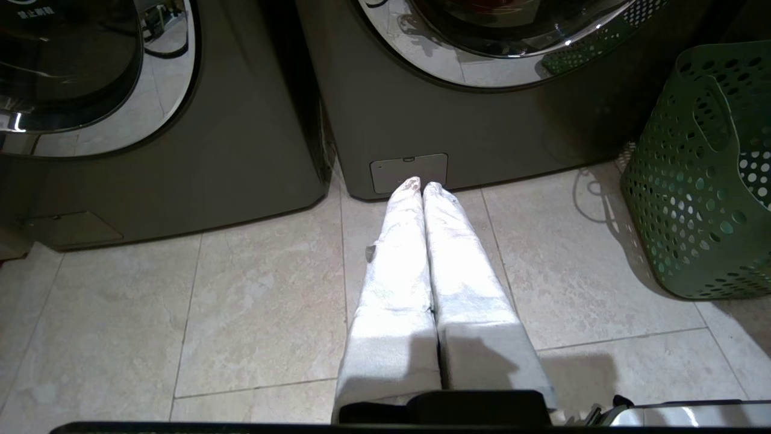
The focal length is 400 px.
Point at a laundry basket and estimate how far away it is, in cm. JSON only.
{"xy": [697, 175], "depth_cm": 60.0}
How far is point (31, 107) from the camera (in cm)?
61.3
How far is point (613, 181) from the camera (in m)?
0.897
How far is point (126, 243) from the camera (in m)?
0.944
